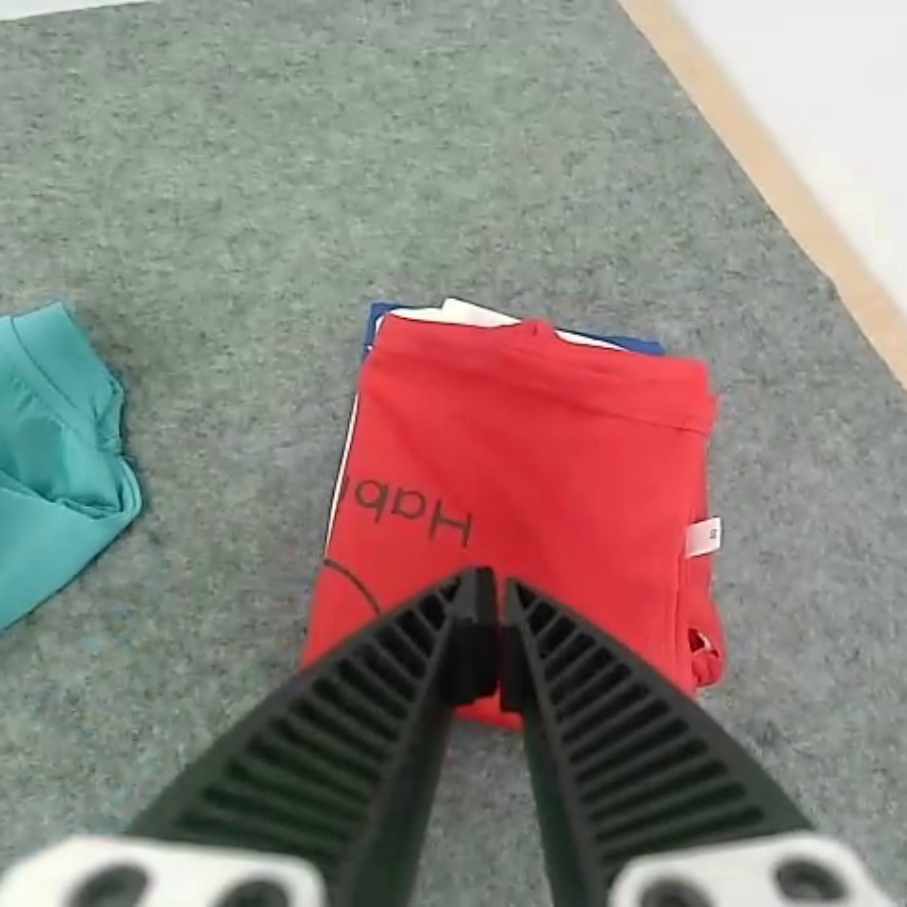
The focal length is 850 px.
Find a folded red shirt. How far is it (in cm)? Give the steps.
Position in the image: (522, 513)
Opposite edges: (337, 476), (708, 507)
Size in the image = √((708 - 337)² + (507 - 476)²) = 372 px
Real size ≈ 15.4 cm
Depth = focal length × real size / size in the image = 850 × 15.4 / 372 = 35.2 cm
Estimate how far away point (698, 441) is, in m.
0.360
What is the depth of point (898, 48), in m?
0.481
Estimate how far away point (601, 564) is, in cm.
33.7
